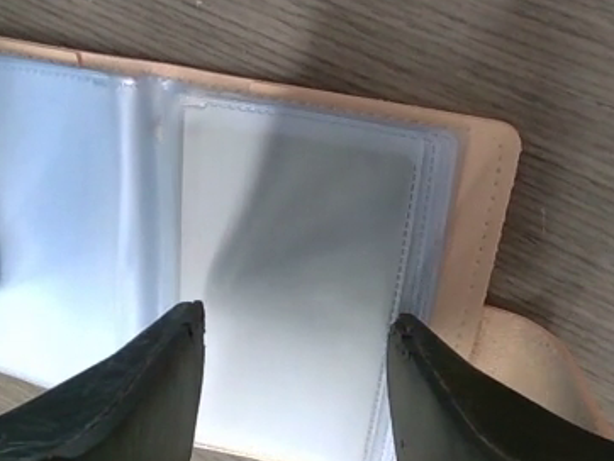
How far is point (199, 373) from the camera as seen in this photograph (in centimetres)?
14.3

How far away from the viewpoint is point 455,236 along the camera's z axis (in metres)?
0.140

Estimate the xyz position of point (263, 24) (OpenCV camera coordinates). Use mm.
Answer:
(-9, -44, 142)

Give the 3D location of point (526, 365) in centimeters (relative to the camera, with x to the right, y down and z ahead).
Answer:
(4.9, 3.0, 14.6)

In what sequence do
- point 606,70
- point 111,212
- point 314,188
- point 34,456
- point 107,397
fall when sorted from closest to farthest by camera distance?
point 34,456 < point 107,397 < point 606,70 < point 314,188 < point 111,212

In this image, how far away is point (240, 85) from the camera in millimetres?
147

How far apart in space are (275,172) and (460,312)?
0.169ft

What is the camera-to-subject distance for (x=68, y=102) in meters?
0.161

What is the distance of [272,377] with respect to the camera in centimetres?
16.7

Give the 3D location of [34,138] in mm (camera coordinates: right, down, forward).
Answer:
(-69, -23, 167)

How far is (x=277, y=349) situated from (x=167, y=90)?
67 millimetres

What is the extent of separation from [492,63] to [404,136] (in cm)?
2.2

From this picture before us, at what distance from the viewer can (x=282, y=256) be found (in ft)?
0.504

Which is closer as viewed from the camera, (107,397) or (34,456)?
(34,456)

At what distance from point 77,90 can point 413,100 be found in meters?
0.080

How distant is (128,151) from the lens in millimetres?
159

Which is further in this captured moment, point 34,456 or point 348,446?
point 348,446

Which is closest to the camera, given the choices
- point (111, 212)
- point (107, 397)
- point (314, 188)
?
point (107, 397)

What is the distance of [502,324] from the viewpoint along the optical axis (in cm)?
14.6

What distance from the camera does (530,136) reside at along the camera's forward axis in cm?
13.2

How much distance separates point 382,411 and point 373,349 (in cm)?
1.7

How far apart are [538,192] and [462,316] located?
32mm

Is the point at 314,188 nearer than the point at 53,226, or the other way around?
the point at 314,188
